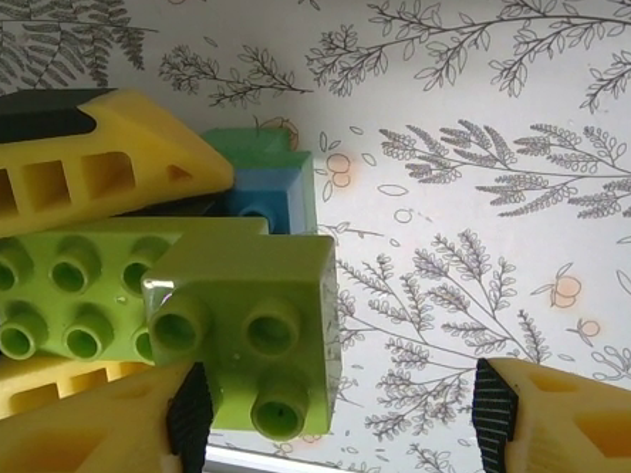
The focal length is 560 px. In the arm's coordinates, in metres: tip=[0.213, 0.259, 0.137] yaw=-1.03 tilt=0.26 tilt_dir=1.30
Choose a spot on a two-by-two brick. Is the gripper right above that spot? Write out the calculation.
Two-by-two brick: at (250, 324)
Spot straight below the gripper: (344, 379)
Error right in the picture ≈ -0.015 m
Error up in the picture ≈ 0.010 m
Picture right, in the arm's axes = (cos(yaw), sin(yaw)) = (cos(-1.03), sin(-1.03)) = (0.515, -0.857)
Picture up, in the arm's axes = (-sin(yaw), cos(yaw)) = (0.857, 0.515)
Move = error right · picture right + error up · picture up = -0.015 · (0.515, -0.857) + 0.010 · (0.857, 0.515) = (0.001, 0.018) m
Target = tip + move = (0.213, 0.259) + (0.001, 0.018) = (0.214, 0.277) m
Length of the move = √(0.001² + 0.018²) = 0.018 m
Lined up (within 0.02 m)? 0.018 < 0.02, so yes
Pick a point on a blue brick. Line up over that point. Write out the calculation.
Blue brick: at (274, 196)
Spot straight below the gripper: (344, 379)
Error right in the picture ≈ -0.024 m
Error up in the picture ≈ 0.018 m
Picture right, in the arm's axes = (cos(yaw), sin(yaw)) = (cos(-1.03), sin(-1.03)) = (0.515, -0.857)
Picture up, in the arm's axes = (-sin(yaw), cos(yaw)) = (0.857, 0.515)
Move = error right · picture right + error up · picture up = -0.024 · (0.515, -0.857) + 0.018 · (0.857, 0.515) = (0.003, 0.030) m
Target = tip + move = (0.213, 0.259) + (0.003, 0.030) = (0.216, 0.289) m
Length of the move = √(0.003² + 0.030²) = 0.030 m
Already lined up (within 0.02 m)? 0.030 ≥ 0.02, so no
